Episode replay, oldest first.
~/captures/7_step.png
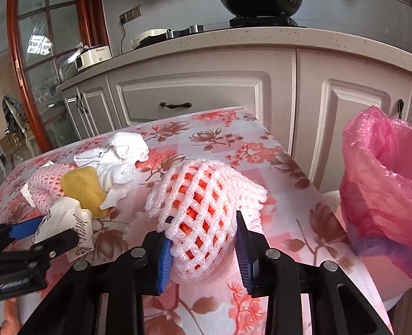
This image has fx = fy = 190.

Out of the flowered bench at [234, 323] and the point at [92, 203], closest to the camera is the flowered bench at [234, 323].
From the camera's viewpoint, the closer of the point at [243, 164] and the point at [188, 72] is the point at [243, 164].
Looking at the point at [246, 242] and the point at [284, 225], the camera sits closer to the point at [246, 242].
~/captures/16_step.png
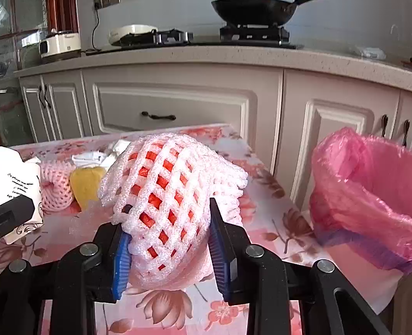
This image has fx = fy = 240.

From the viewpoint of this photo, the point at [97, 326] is 17.5 cm away.
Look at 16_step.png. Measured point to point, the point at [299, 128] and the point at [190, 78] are 31.2 cm apart.
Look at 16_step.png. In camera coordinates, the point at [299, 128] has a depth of 55.1 cm.
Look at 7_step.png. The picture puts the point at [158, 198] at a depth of 10.8 cm.
